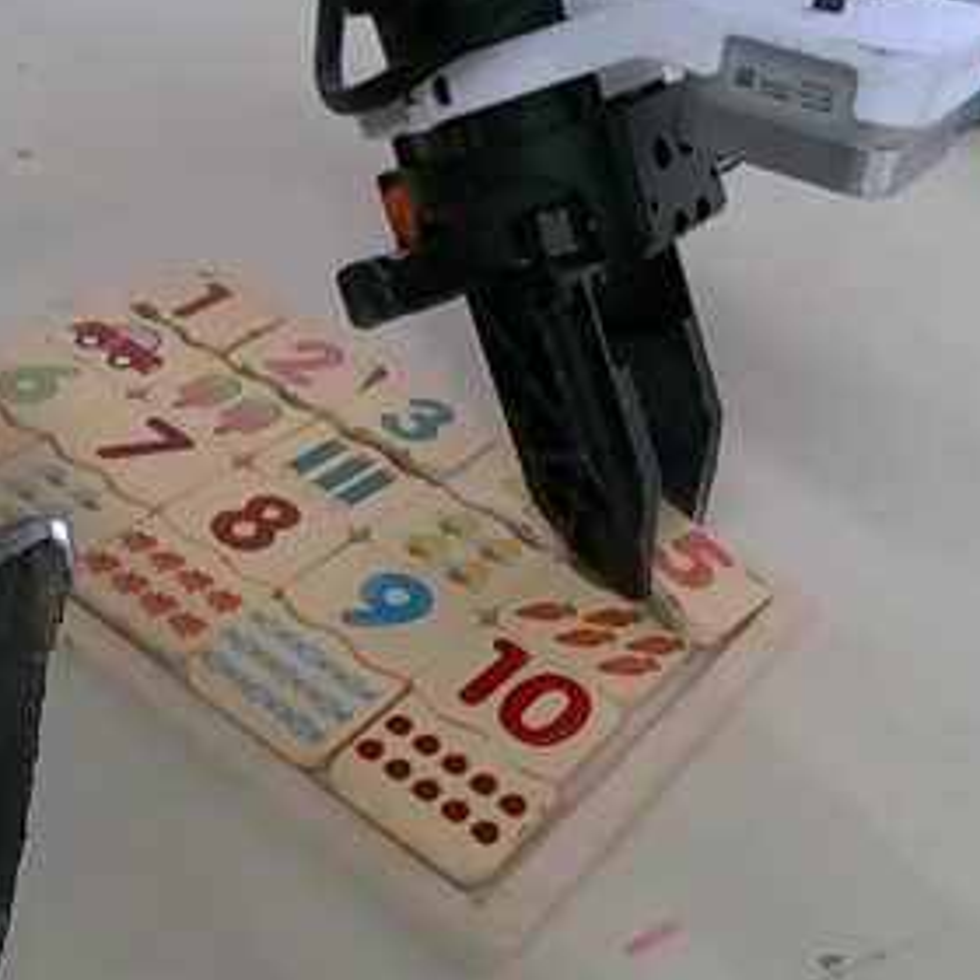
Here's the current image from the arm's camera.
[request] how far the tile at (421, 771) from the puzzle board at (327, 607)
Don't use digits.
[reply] Five centimetres.
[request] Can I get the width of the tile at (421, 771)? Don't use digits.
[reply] Four centimetres.
